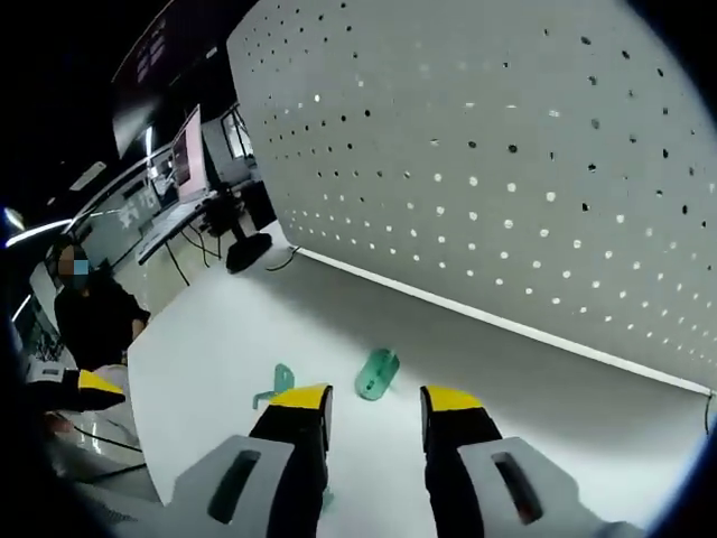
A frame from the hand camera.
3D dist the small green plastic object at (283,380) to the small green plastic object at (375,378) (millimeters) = 76
